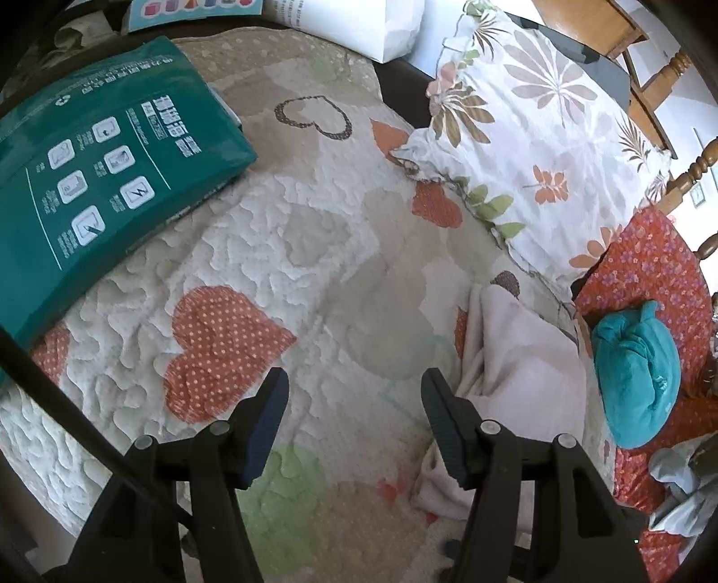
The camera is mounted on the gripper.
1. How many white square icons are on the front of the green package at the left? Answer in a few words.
Five icons
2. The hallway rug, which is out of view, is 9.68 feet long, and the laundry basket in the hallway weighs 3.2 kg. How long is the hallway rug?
The hallway rug is 9.68 feet long.
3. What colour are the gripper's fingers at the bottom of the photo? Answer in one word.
Black
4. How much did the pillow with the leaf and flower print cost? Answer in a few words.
Can't tell from the photo
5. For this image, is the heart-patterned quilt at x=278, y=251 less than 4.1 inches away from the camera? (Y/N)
N
